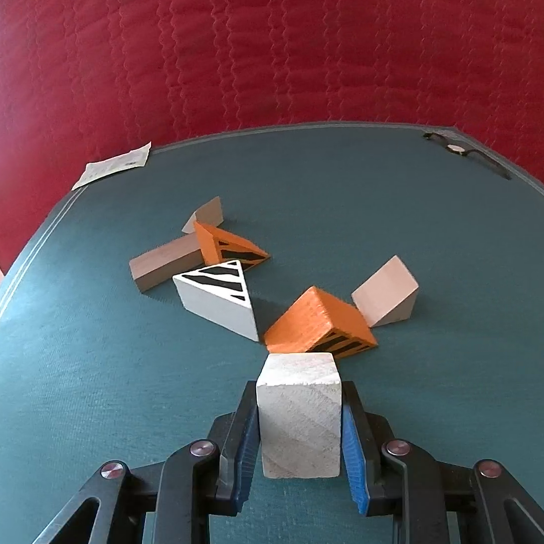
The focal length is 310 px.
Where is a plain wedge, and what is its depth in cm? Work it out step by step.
Location: (383, 290)
Edges: (371, 276), (406, 319)
Size in pixels = sqrt((406 - 371)^2 + (319 - 276)^2) = 55 px
Real size: about 3.4 cm
Distance = focal length * real size / size in pixels = 310 * 3.4 / 55 = 19.2 cm
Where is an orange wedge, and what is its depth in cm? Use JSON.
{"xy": [319, 322], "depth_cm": 14.9}
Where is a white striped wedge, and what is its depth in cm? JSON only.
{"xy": [219, 297], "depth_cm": 16.0}
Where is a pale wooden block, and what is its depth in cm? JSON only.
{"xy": [299, 413], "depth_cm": 10.3}
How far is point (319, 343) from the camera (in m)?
0.148
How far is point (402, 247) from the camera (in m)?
0.233
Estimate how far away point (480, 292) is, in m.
0.197
